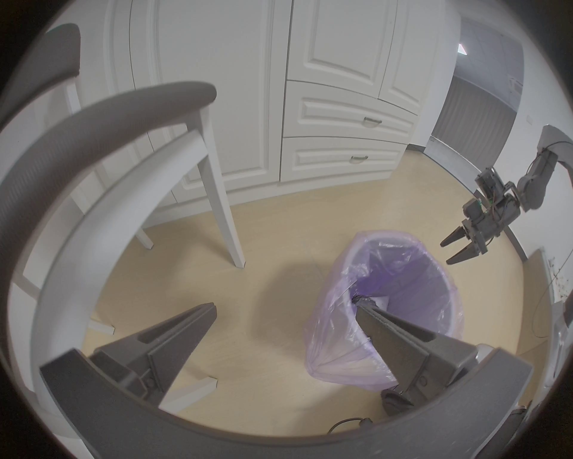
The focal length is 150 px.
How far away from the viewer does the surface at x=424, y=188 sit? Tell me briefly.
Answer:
923 mm.
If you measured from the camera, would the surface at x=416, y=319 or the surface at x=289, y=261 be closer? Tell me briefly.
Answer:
Looks like the surface at x=416, y=319.
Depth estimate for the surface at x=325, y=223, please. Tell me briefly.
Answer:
The surface at x=325, y=223 sits about 595 mm away.
